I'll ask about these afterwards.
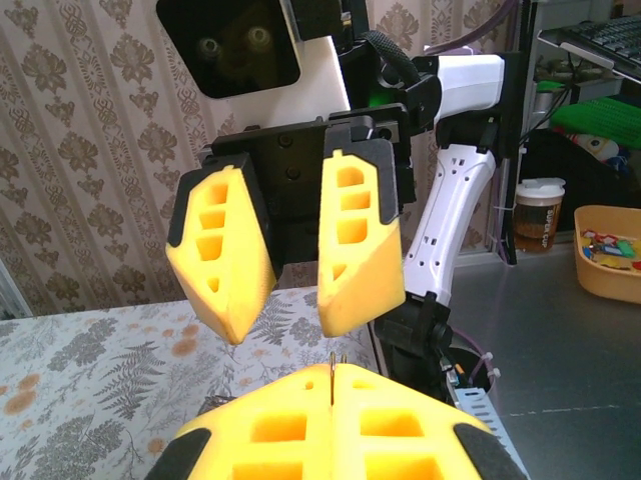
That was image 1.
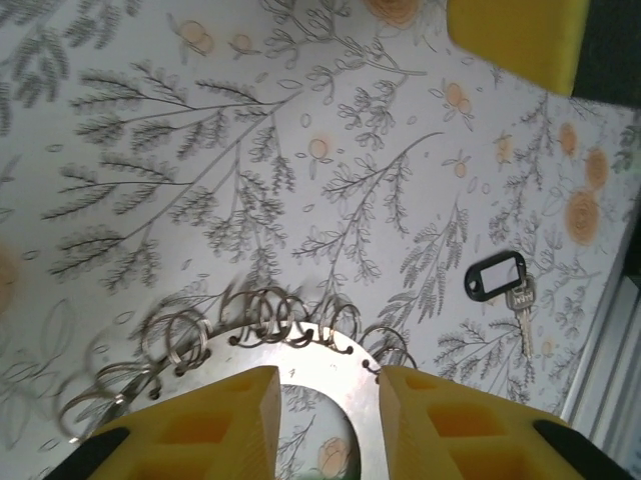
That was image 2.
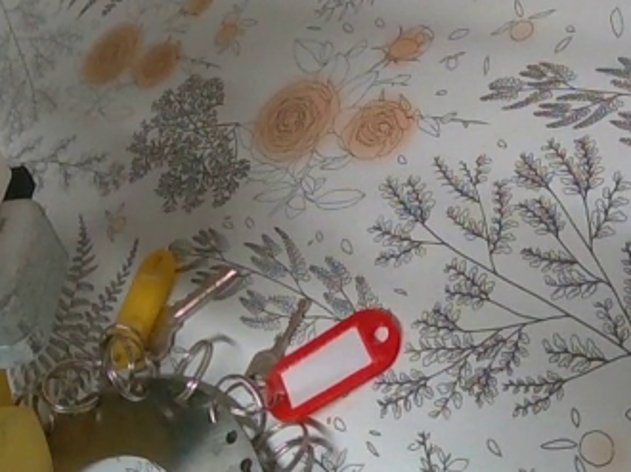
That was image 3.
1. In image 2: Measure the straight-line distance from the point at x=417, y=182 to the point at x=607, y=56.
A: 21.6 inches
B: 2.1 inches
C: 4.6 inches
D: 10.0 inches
C
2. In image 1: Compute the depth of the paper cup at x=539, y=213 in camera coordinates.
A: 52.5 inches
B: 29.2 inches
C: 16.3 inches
B
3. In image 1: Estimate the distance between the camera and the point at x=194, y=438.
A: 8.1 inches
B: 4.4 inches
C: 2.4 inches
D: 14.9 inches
C
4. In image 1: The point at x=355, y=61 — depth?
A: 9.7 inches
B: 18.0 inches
A
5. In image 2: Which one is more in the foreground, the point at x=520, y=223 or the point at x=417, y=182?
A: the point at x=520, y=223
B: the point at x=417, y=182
B
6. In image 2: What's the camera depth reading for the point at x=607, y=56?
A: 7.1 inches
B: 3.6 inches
B
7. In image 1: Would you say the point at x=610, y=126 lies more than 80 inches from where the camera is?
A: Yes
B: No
B
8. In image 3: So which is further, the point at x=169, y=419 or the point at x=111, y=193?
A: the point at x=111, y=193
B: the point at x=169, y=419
A
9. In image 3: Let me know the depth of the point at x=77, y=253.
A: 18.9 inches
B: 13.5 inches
B
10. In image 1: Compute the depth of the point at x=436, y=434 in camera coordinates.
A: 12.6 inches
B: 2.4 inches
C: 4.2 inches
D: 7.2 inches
B
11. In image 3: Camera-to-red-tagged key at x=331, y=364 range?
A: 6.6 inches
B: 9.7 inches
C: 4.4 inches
B
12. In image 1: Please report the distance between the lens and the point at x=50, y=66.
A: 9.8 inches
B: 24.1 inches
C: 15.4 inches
B
